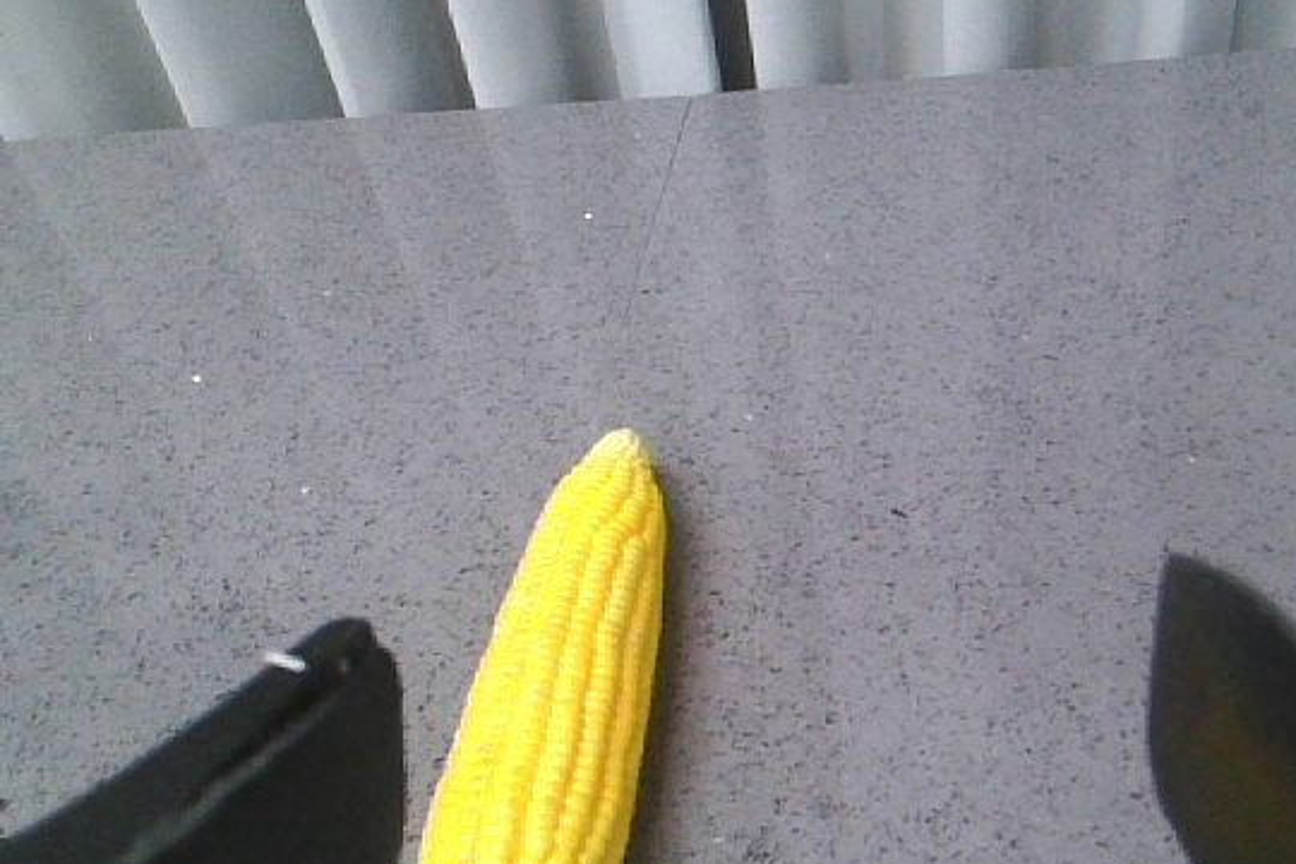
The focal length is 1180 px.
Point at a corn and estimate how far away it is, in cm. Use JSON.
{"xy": [524, 836], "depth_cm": 28.8}
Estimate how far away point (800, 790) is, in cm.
33.6
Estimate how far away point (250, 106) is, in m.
0.765
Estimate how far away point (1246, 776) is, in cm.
9.8
